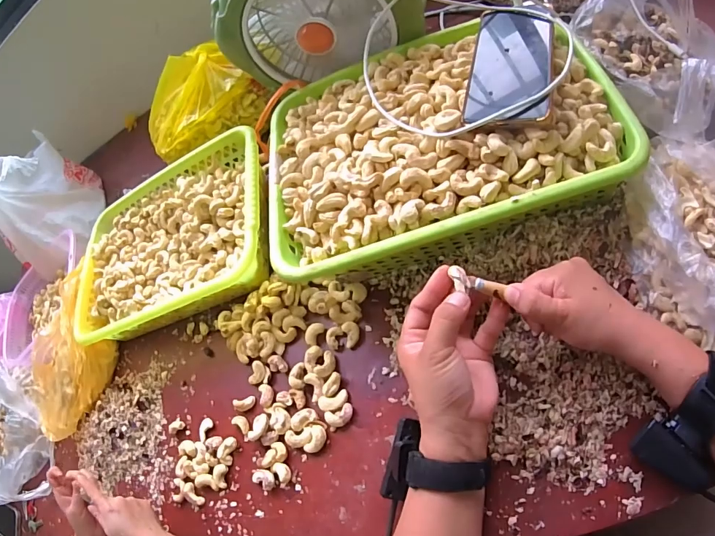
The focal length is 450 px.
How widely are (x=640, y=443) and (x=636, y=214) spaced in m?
0.19

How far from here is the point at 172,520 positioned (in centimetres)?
43.7

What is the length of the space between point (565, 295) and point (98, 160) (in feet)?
3.45

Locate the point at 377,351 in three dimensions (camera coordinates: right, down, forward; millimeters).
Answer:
(19, 80, 426)

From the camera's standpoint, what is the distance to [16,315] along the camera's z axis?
0.73 meters

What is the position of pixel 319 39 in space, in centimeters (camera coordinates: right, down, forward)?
(-4.4, -26.8, 47.4)

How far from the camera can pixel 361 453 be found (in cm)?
38.5

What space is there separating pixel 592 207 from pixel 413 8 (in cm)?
29.0

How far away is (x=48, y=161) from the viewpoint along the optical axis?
2.463ft

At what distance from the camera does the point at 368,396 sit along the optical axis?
40.8 centimetres

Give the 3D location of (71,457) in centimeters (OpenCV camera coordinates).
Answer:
(-45.1, 28.4, 55.2)

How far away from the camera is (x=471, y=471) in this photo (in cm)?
28.0

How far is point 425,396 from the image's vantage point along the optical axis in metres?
0.30

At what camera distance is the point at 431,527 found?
0.28m

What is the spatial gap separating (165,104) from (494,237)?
21.76 inches

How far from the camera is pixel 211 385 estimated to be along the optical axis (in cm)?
49.6

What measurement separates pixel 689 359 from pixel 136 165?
39.10 inches
